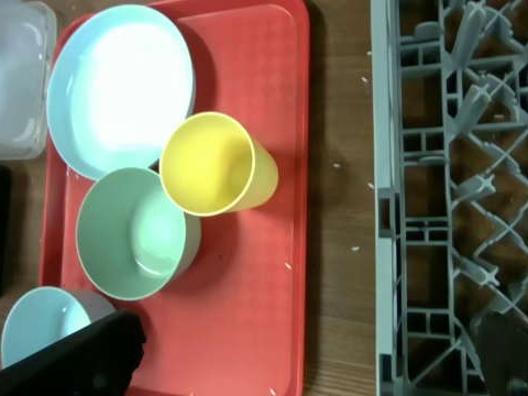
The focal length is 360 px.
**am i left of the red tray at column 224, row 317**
no

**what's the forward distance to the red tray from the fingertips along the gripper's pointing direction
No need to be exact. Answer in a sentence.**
Depth-wise, along the approach, the red tray lies in front of the fingers by 19 centimeters.

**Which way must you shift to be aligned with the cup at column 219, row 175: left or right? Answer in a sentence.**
To reach the cup at column 219, row 175, the hand has to go left.

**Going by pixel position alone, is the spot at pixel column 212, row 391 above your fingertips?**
No.

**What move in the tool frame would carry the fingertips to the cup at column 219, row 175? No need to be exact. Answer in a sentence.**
The hand-frame displacement from the fingertips to the cup at column 219, row 175 is 8 centimeters left, 5 centimeters down and 23 centimeters forward.

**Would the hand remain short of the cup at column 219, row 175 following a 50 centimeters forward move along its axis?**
no

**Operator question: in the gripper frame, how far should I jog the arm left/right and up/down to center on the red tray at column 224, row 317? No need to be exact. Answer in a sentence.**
The in-plane displacement from the gripper axis to the red tray at column 224, row 317 amounts to 8 centimeters left and 17 centimeters down.

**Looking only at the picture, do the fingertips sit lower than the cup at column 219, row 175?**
Yes.

